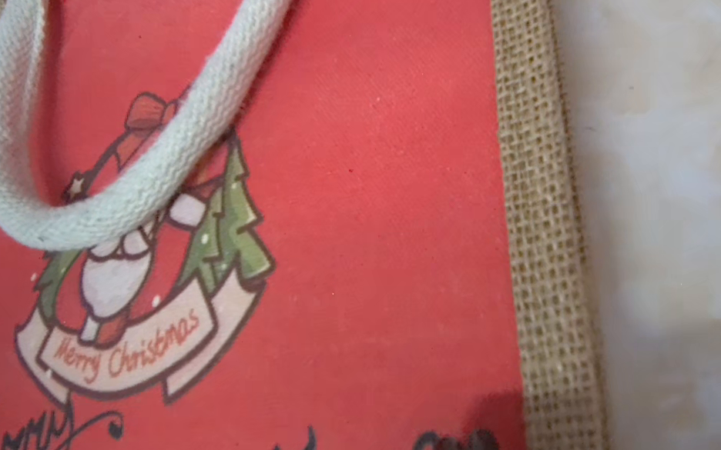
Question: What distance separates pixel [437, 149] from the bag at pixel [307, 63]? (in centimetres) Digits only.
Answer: 5.1

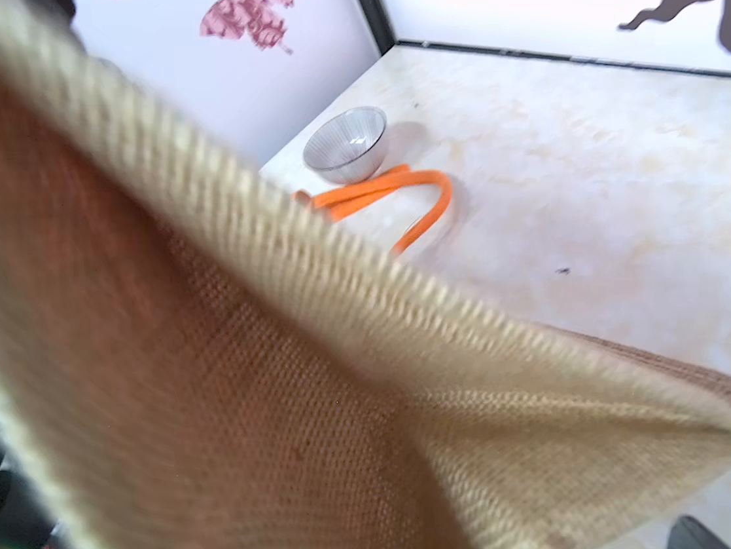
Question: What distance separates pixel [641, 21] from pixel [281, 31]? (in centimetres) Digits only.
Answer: 55.2

